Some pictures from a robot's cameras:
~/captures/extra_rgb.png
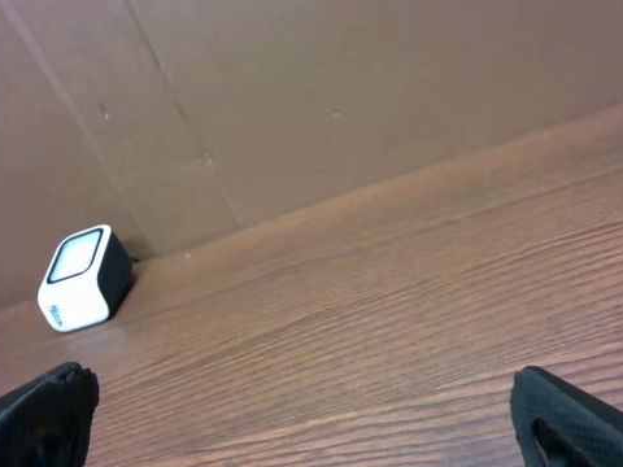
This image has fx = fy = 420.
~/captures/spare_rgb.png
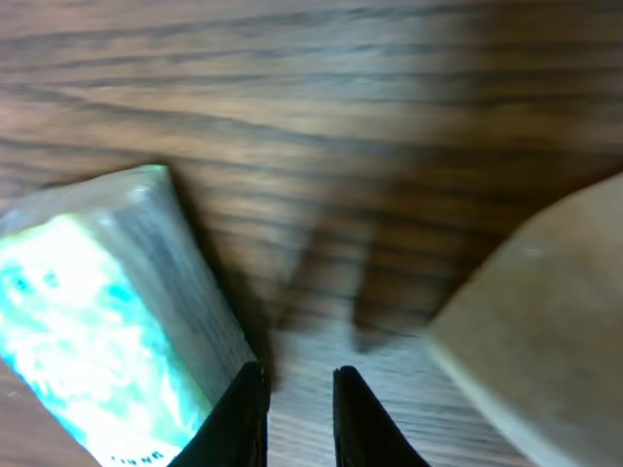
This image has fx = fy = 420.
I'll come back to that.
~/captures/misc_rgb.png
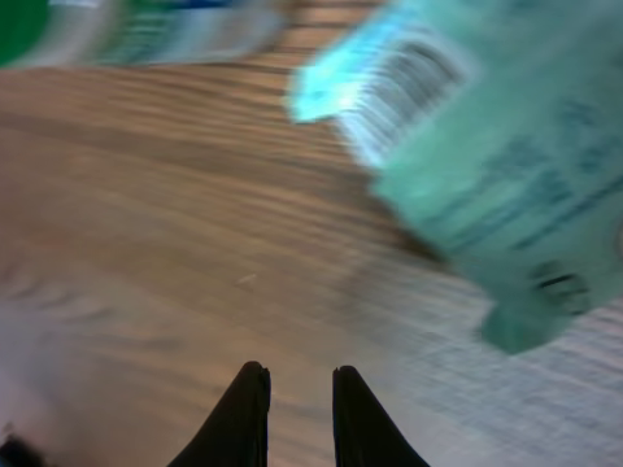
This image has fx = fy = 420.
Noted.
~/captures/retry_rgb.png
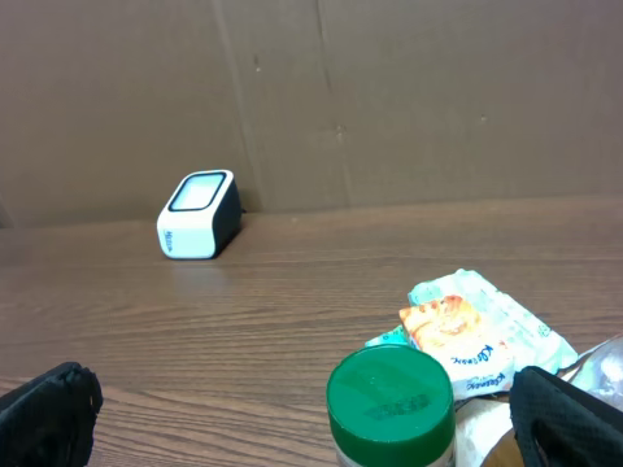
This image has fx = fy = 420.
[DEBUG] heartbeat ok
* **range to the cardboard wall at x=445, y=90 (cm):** 54
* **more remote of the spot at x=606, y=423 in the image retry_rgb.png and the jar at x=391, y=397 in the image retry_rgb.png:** jar at x=391, y=397 in the image retry_rgb.png
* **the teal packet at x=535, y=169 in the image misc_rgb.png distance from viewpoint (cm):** 7
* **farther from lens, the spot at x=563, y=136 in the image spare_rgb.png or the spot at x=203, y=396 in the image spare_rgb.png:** spot at x=203, y=396 in the image spare_rgb.png
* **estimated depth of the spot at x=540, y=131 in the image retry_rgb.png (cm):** 53
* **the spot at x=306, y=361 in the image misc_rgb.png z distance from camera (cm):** 15
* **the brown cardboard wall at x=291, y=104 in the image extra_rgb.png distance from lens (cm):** 56
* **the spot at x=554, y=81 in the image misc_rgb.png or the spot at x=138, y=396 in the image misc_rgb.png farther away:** spot at x=138, y=396 in the image misc_rgb.png
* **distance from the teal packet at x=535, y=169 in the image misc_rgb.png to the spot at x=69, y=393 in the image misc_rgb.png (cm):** 31
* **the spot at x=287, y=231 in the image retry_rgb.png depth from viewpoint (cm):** 61
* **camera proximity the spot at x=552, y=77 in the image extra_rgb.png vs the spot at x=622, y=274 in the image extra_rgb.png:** spot at x=622, y=274 in the image extra_rgb.png
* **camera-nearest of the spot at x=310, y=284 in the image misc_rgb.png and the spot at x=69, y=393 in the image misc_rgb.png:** spot at x=310, y=284 in the image misc_rgb.png
